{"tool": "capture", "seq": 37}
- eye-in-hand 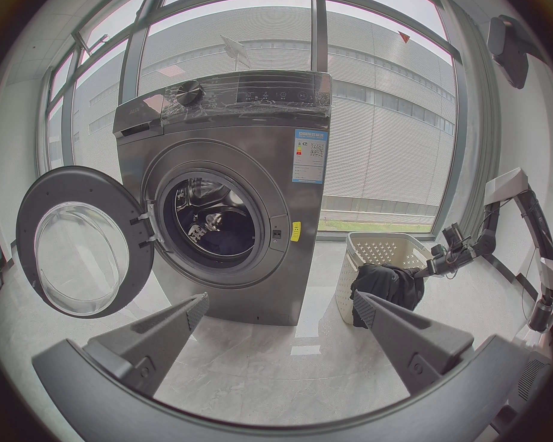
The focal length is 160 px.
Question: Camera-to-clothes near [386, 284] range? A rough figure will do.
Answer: Looks like 40 cm.

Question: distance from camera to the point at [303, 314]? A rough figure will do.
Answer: 64 cm, roughly.

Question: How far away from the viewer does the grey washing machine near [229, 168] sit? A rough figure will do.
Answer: Maybe 33 cm.

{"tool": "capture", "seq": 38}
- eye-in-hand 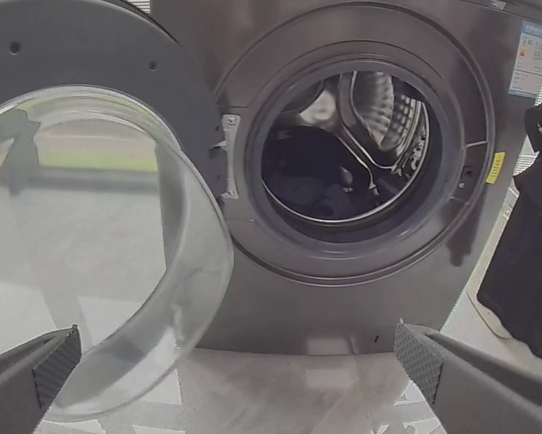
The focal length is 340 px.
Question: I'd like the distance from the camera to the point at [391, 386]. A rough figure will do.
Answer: About 69 cm from the camera.

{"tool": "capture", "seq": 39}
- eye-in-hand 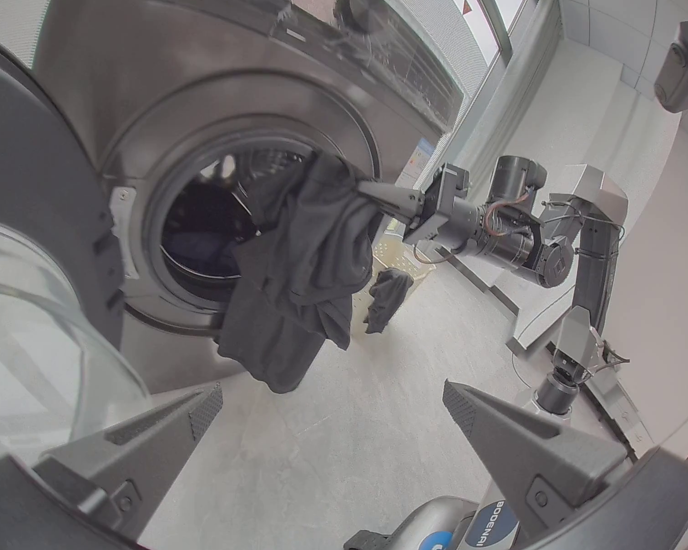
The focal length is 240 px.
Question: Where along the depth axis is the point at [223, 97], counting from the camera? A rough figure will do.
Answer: It's 18 cm away.

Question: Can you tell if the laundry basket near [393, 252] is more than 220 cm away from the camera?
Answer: No.

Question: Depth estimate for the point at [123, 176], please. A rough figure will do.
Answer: Roughly 17 cm from the viewpoint.

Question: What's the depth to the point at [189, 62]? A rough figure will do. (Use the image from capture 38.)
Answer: Roughly 31 cm from the viewpoint.

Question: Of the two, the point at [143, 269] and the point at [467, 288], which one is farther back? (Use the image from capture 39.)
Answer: Farther: the point at [467, 288]

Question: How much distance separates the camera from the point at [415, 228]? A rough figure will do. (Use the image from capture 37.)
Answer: It's 122 cm away.

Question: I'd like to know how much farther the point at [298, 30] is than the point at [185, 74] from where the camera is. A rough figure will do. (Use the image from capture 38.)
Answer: About 7 cm further away.

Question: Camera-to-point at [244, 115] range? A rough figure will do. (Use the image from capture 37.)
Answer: I'd say 26 cm.

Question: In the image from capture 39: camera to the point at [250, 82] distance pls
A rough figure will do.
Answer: Its depth is about 18 cm.

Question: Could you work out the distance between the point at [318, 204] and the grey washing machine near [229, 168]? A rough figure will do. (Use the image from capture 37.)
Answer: I get 21 cm.

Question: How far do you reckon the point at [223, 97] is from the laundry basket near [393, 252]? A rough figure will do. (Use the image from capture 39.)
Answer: I'd say 100 cm.

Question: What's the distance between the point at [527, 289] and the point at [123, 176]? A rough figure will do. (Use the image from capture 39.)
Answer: My estimate is 289 cm.

